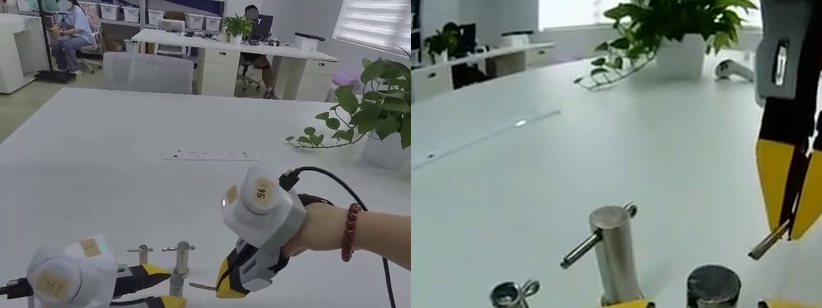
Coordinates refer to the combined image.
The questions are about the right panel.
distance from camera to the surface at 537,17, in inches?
161.1 in.
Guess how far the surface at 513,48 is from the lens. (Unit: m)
3.127 m.
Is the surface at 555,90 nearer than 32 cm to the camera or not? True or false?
False.
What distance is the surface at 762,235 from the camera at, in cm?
21.8 cm.
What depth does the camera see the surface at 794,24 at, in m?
0.134 m.
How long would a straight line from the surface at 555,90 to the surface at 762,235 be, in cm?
64.2 cm.
